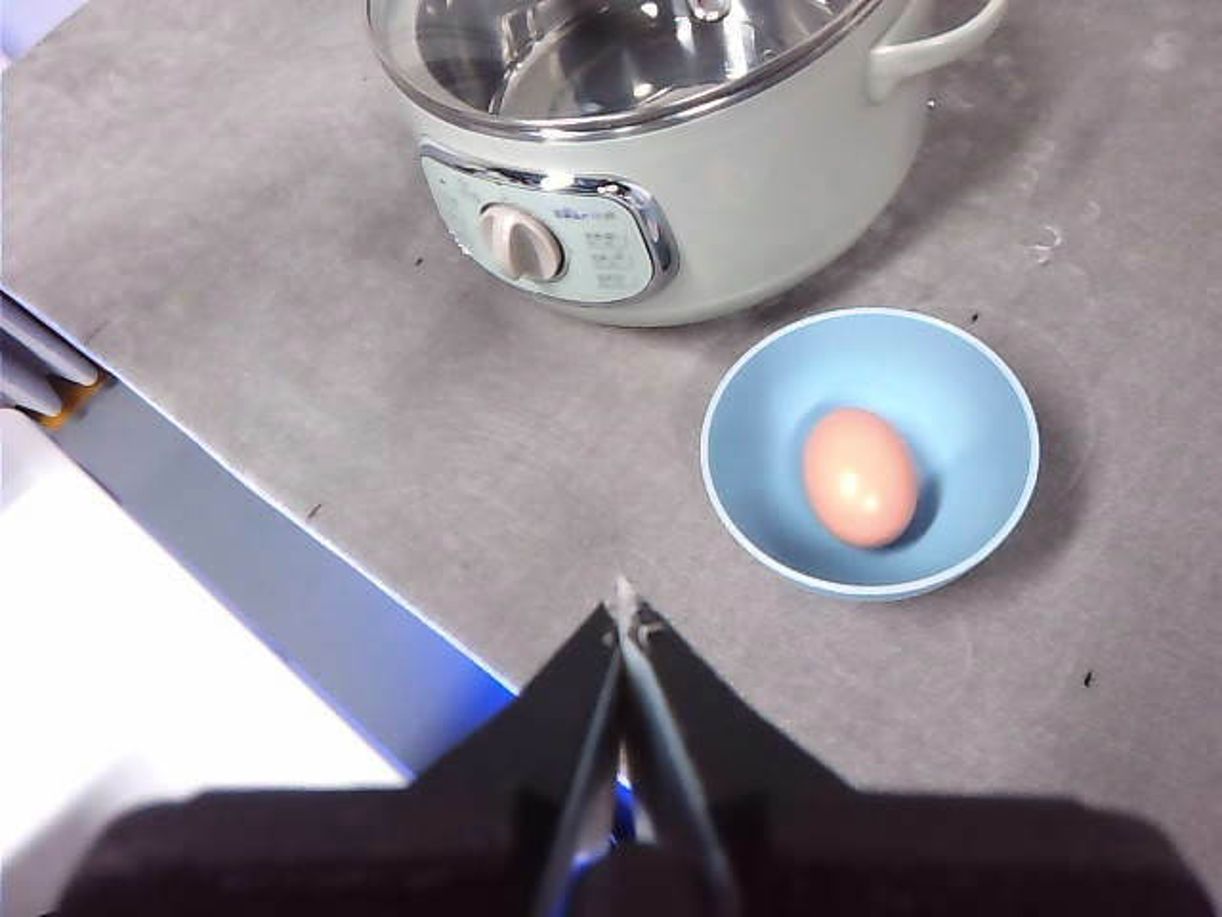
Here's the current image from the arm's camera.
Operator: If objects in the photo were listed from top to bottom, which of the lid or the egg at (860,469) would come earlier?
Robot: The lid.
Operator: To grab the lid from the side while staying clear of the egg at (860,469), approach from its left or right side, camera's view?
Robot: Left.
Operator: Scanning the photo from top to bottom, do you reach the lid after the egg at (860,469)?
Robot: No.
Operator: Would a robot be mistaken if it reported that the lid appears left of the egg at (860,469) in the camera image?
Robot: No.
